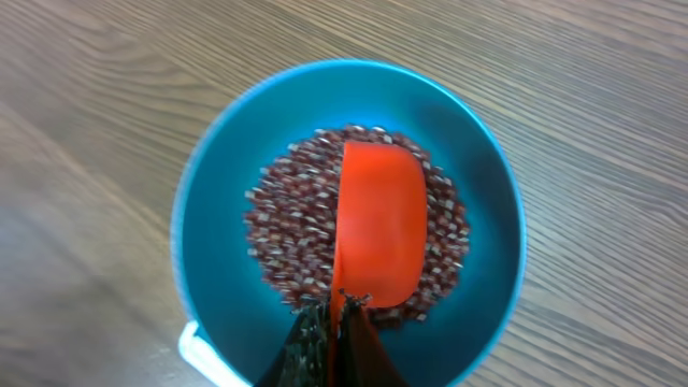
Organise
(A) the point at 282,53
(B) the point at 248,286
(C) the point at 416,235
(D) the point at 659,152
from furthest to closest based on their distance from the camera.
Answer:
(A) the point at 282,53 > (D) the point at 659,152 > (B) the point at 248,286 > (C) the point at 416,235

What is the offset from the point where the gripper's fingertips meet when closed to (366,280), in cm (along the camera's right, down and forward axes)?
(0.8, -0.8, 1.0)

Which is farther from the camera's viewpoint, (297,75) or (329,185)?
(329,185)

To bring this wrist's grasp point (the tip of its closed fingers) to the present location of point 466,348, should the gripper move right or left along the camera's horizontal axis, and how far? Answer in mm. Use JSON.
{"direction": "right", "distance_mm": 56}

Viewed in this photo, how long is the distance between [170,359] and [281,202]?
172mm

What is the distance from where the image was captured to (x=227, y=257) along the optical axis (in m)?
0.202

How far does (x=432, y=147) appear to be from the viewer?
20.1cm

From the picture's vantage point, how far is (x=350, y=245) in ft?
0.335

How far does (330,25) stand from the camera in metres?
0.287

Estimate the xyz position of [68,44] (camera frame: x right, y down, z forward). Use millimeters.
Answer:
(-267, -144, 338)

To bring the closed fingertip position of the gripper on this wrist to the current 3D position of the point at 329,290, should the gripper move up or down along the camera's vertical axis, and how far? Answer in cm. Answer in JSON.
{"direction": "down", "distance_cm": 2.2}

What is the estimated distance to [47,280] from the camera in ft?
1.007

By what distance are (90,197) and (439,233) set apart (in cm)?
30.2

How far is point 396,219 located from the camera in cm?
10.6

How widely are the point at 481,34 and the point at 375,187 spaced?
8.48 inches

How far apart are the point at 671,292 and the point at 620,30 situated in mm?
179

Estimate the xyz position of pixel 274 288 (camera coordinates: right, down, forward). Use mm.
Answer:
(-40, 58, 210)

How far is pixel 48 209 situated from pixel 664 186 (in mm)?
488

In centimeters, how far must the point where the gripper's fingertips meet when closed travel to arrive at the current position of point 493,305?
9.2

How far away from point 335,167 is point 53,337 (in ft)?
0.972

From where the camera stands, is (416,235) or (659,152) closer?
(416,235)

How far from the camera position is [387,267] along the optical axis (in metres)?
0.105

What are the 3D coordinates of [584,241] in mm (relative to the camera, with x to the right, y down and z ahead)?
(162, 33, 231)

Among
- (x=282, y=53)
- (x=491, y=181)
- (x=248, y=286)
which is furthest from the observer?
(x=282, y=53)

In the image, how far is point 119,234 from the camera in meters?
0.299

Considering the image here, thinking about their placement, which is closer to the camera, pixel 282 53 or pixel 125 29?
pixel 282 53

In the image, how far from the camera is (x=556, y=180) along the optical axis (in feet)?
0.783
